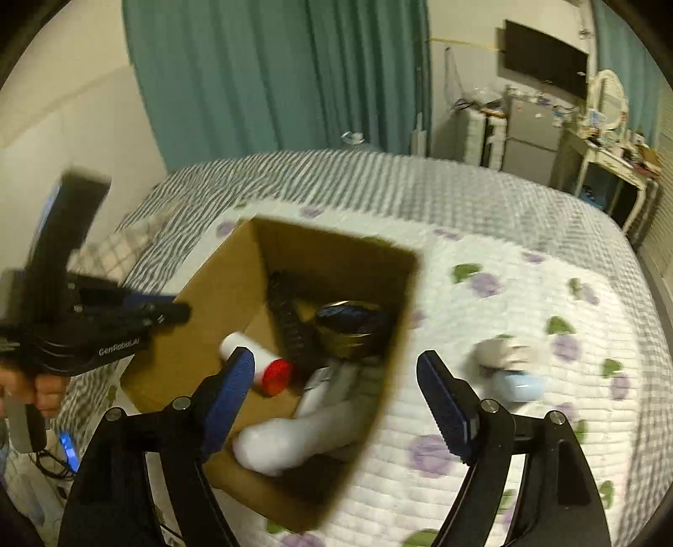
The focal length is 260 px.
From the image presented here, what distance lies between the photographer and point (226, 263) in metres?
0.245

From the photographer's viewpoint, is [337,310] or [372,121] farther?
[372,121]

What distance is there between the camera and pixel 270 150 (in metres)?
1.387

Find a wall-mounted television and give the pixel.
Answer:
(543, 61)

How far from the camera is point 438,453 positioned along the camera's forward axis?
0.179 meters

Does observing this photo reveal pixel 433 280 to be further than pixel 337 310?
Yes

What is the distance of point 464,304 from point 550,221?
0.308 meters

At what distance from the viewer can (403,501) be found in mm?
157

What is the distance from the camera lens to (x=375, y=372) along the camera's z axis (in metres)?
0.228

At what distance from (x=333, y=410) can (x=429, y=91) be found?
216.8 centimetres

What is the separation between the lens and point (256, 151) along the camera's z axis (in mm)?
1267

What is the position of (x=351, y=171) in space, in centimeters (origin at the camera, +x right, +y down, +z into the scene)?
(3.2, -22.9, 50.0)

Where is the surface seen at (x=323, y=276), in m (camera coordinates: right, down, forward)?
(-0.013, -0.007, 0.274)

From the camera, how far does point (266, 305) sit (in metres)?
0.314

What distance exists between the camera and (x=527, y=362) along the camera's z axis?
178 millimetres

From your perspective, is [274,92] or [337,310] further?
[274,92]

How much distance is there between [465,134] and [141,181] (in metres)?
1.781

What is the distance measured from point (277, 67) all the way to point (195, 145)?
0.822 meters
